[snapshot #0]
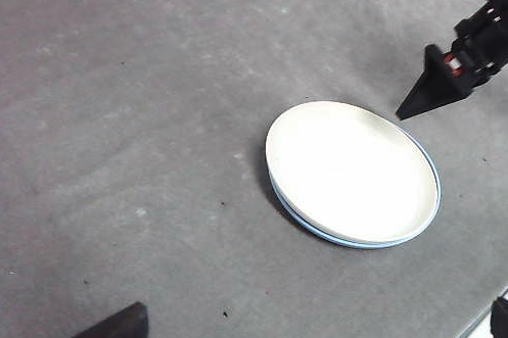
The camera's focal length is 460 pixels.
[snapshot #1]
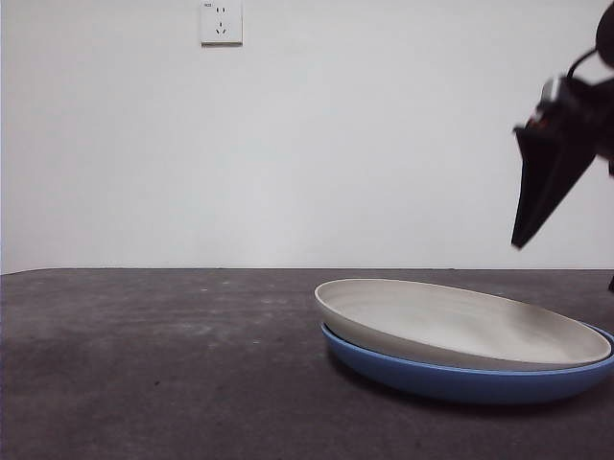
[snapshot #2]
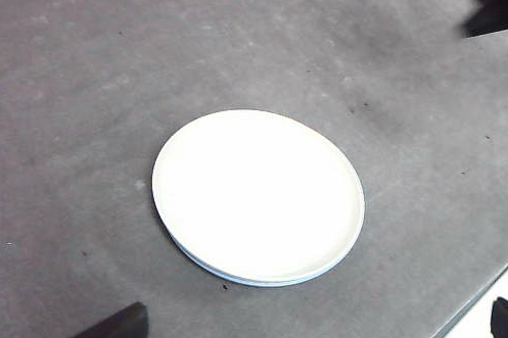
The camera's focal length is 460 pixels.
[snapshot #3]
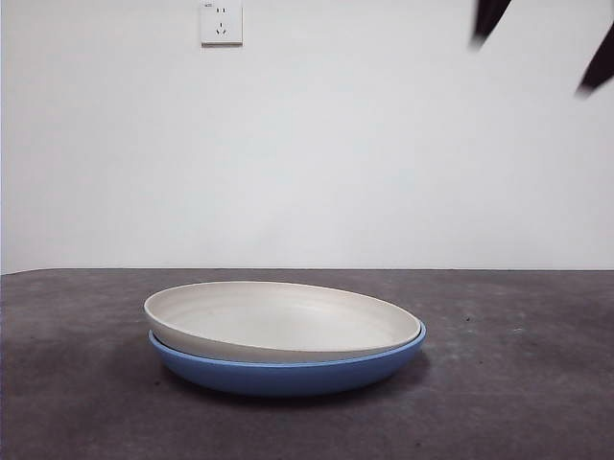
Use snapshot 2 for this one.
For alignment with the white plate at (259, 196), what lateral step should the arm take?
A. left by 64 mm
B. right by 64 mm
A
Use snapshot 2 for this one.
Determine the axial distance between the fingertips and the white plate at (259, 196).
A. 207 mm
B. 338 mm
B
